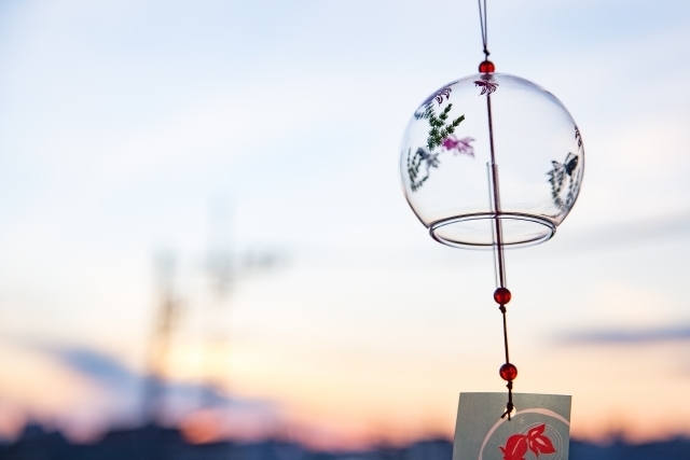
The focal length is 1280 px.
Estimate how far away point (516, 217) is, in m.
0.57
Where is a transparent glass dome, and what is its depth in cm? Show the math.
Pixel: (471, 170)
Edges: (400, 168), (583, 155)
Span in pixels = √((583 − 400)² + (168 − 155)²) = 183 px
True span ≈ 8.0 cm
Depth = focal length × true span ÷ span in pixels = 1280 × 8.0 ÷ 183 = 56.0 cm
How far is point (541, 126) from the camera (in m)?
0.55
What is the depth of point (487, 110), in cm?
55.3
